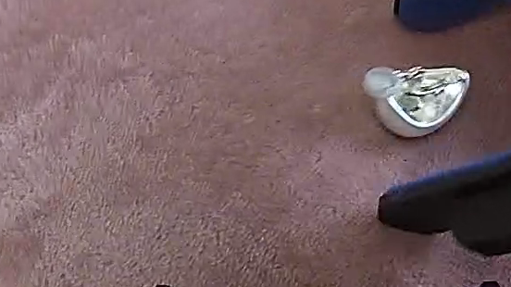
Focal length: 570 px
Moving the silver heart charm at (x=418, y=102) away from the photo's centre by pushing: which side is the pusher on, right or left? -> left
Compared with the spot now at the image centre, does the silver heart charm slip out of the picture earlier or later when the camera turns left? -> earlier
